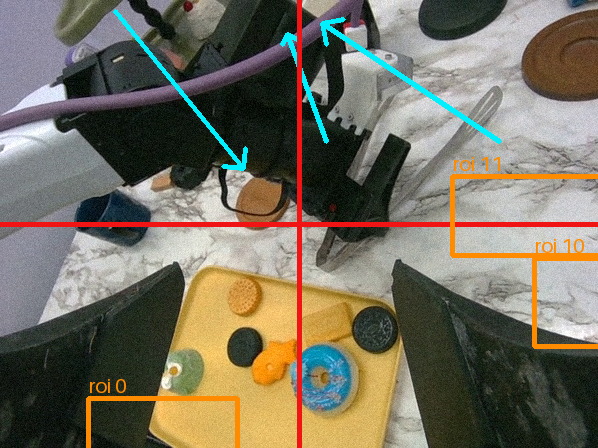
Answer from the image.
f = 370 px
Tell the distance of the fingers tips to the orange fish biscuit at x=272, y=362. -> 0.288 m from the fingertips.
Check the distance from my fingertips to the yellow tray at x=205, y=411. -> It measures 0.370 m.
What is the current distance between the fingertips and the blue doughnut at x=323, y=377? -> Something like 0.254 m.
